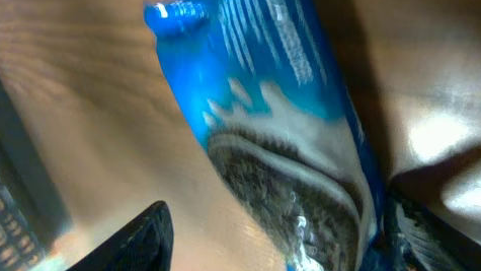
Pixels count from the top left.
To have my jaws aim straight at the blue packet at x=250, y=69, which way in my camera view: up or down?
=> up
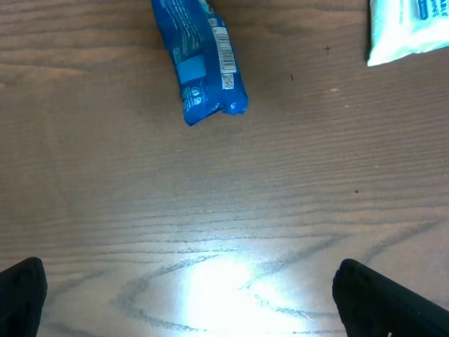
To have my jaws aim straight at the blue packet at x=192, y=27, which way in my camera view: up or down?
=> up
